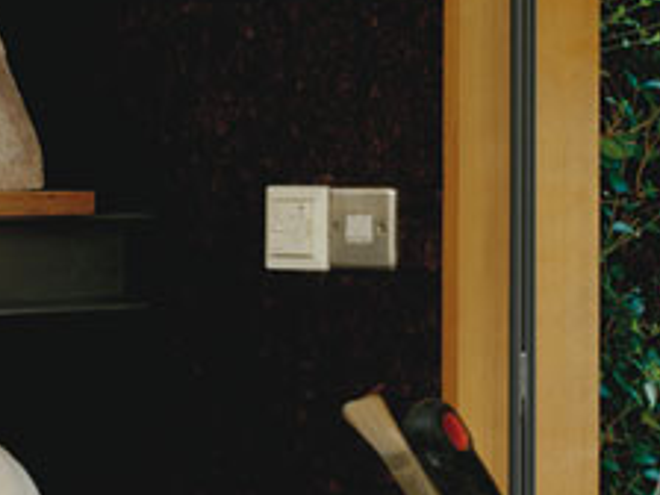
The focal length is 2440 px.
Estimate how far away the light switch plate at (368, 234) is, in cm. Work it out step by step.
Edge pixels: (363, 187), (363, 271)
True size ~ 10.6 cm
Apparent size = 271 - 187 = 84 px
Depth = focal length * true size / apparent size = 2440 * 10.6 / 84 = 307.9 cm
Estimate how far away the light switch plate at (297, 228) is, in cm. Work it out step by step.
Edge pixels: (296, 184), (296, 272)
True size ~ 11.5 cm
Apparent size = 272 - 184 = 88 px
Depth = focal length * true size / apparent size = 2440 * 11.5 / 88 = 318.9 cm
